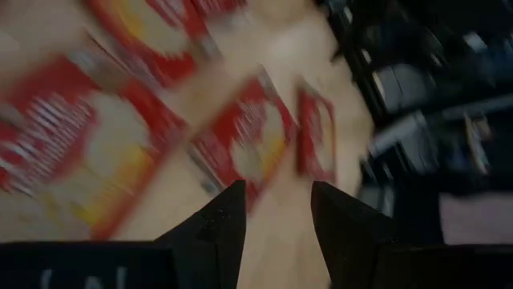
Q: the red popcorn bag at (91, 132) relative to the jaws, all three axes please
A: Travel 13.0 centimeters left, 0.2 centimeters up and 8.1 centimeters forward.
